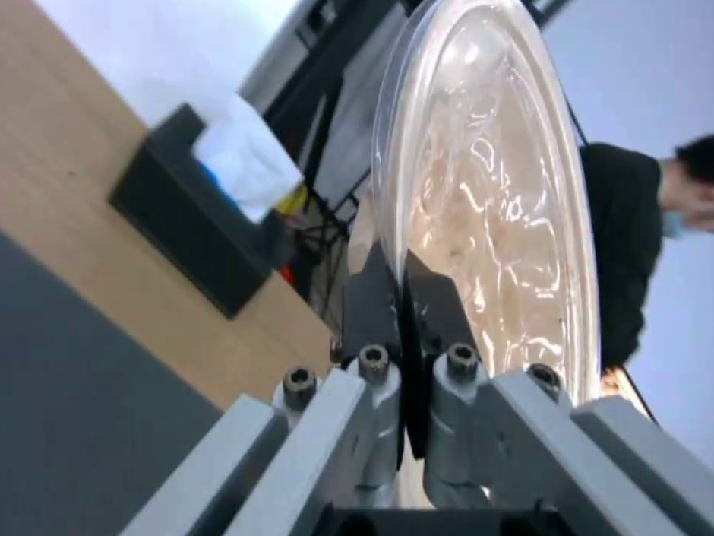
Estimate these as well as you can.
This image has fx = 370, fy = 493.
How much farther from the viewer is the point at [114, 141] than the point at [386, 404]?
The point at [114, 141] is farther by 42.9cm.

what depth is the point at [172, 217] at
I'd estimate 46.3cm.

How much distance lies between the point at [74, 255] and the point at [172, 217], point to point?
Close to 10.6cm.

Distance from the point at [114, 141] to the point at [678, 266]?
About 336.0cm, straight-line.

Check which of the point at [695, 77] and the point at [13, 359] is farther from the camera.
The point at [695, 77] sits farther back.

I'd like the distance from the camera to the point at [74, 255].
40.2cm from the camera.

